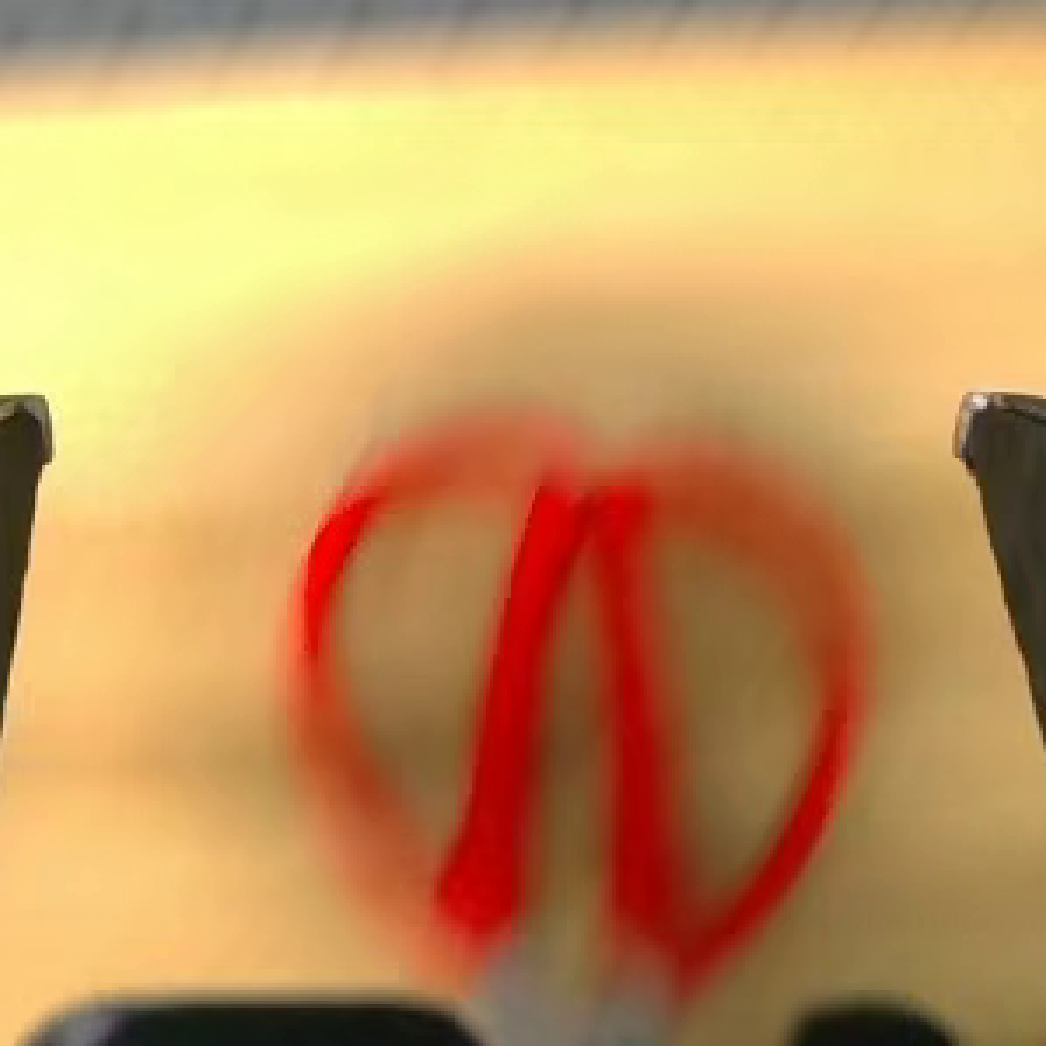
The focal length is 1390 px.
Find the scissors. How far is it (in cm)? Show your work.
Pixel: (589, 519)
Endpoints: (406, 447), (763, 923)
Size in the image = √((763 - 406)² + (923 - 447)²) = 595 px
Physical size ≈ 9.2 cm
Distance = focal length · physical size / size in the image = 1390 · 9.2 / 595 = 21.5 cm
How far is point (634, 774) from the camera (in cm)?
20.9
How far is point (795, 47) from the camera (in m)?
0.305
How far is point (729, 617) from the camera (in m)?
0.225
